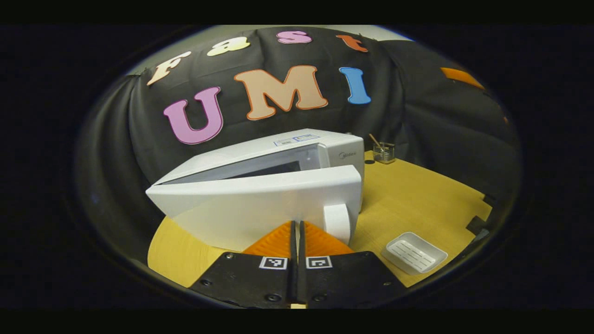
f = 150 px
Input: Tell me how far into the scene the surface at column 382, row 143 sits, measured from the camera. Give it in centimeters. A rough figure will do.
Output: It's about 52 cm away.
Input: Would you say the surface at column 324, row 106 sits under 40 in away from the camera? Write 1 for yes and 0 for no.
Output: 1
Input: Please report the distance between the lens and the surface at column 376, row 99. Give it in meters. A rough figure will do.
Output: The depth is 0.56 m.
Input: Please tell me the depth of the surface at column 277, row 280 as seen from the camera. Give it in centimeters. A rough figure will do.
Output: Maybe 5 cm.
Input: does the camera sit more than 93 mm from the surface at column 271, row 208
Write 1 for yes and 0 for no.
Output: 1
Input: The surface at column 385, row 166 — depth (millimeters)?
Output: About 506 mm from the camera.
